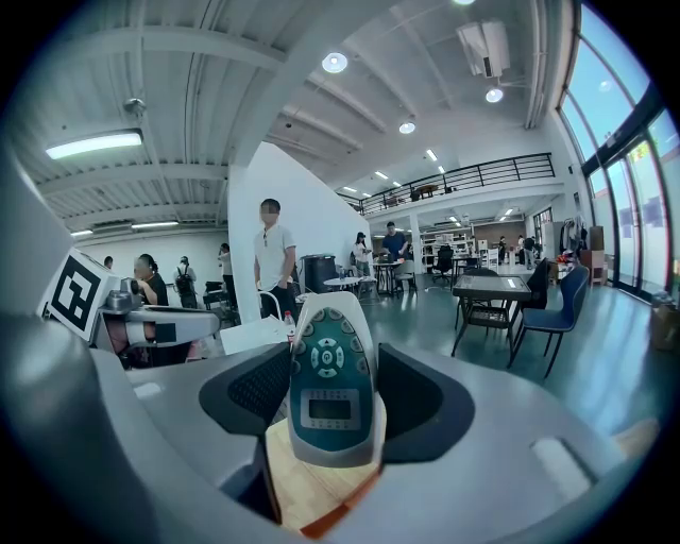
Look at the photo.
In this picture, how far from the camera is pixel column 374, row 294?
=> Approx. 145in.
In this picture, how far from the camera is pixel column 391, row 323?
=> Approx. 83in.
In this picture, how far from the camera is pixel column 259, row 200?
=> Approx. 82in.
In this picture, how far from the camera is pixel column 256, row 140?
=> Approx. 52in.
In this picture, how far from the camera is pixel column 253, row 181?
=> Approx. 79in.
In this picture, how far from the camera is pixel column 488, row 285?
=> Approx. 41in.
